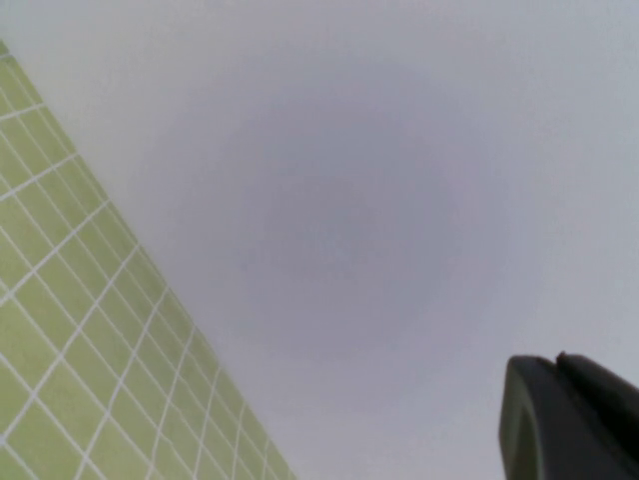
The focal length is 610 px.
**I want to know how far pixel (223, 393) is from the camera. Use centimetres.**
Around 58.5 centimetres.

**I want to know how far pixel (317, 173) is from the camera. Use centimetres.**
Around 55.4 centimetres.

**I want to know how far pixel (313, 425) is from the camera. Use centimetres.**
Around 64.1 centimetres.

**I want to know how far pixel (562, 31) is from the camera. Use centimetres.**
Around 51.1 centimetres.

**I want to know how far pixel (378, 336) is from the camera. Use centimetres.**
Around 61.0 centimetres.

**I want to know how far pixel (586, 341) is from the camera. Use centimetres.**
Around 61.7 centimetres.

